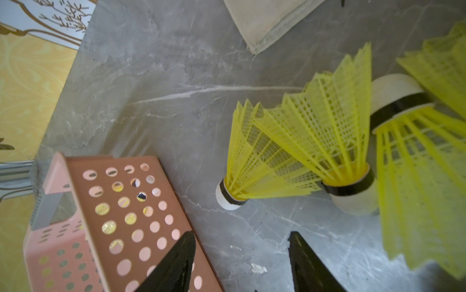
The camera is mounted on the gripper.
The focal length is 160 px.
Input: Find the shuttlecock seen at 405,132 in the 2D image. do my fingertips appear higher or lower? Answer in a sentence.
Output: The fingertips are lower in the 2D image.
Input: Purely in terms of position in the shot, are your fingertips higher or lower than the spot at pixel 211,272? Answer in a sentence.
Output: In the shot, the fingertips appear higher than the spot at pixel 211,272.
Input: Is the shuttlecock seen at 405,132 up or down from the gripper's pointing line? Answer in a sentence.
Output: To aim directly at the shuttlecock seen at 405,132, the end effector must shift, in its own frame, up.
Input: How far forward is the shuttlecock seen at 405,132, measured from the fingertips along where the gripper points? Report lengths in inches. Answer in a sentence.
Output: Projected onto the approach axis, the distance from the fingertips to the shuttlecock seen at 405,132 comes to 0.4 inches.
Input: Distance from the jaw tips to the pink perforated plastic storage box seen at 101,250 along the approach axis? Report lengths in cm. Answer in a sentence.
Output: Along the tool axis, the pink perforated plastic storage box seen at 101,250 sits beyond the tool tip by 0.6 centimeters.
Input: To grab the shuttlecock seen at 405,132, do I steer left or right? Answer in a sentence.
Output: Measured against the claw, the shuttlecock seen at 405,132 lies right.
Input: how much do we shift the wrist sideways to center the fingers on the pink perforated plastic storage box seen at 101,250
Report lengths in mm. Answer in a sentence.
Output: Taken left-right from the claw, the pink perforated plastic storage box seen at 101,250 is located 93 millimeters left.
